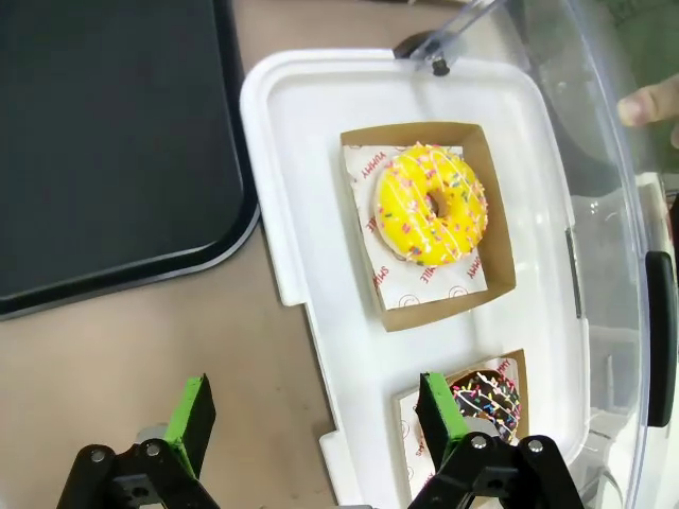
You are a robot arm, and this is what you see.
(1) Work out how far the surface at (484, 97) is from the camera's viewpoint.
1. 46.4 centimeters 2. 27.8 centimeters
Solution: 2. 27.8 centimeters
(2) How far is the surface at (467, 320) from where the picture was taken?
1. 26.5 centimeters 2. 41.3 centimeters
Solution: 1. 26.5 centimeters
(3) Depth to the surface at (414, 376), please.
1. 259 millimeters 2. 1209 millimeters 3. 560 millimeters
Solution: 1. 259 millimeters
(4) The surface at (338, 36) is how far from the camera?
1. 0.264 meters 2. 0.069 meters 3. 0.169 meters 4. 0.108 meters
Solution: 1. 0.264 meters
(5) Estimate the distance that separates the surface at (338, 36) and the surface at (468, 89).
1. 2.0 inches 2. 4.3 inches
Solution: 2. 4.3 inches
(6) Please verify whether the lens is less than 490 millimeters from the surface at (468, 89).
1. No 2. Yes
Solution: 2. Yes
